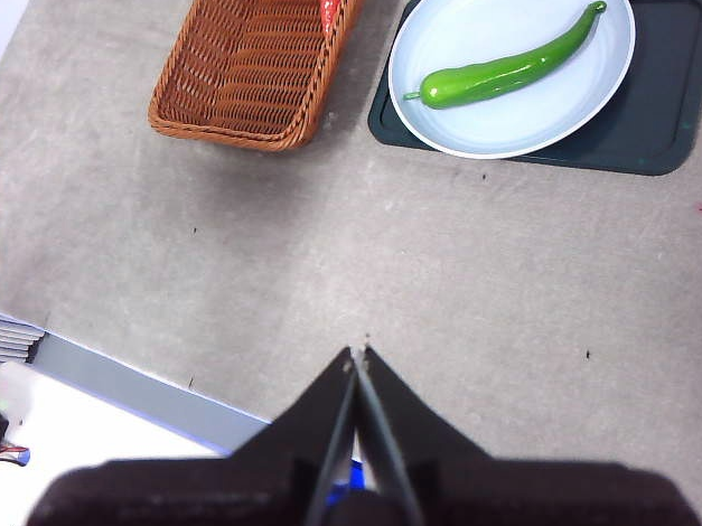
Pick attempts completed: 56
Operator: How far do you reckon the spot at pixel (623, 320) is from the plate at pixel (484, 129)? Measure in centimetres. Just the number.
Robot: 19.2
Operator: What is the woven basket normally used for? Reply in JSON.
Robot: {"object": "woven basket", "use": "holding or carrying items such as food"}
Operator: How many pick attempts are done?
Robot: 56 pick attempts
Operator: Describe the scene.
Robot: A brown woven basket with something red inside sits on a greyish surface, next to a pale round plate on a dark tray. A shiny green pepper lies on the plate. Dark gripper fingers reach in from the bottom of the view.
Operator: I'd like the distance from the camera to the spot at pixel (352, 310). Measure in centimetres. Just the number.
Robot: 44.3
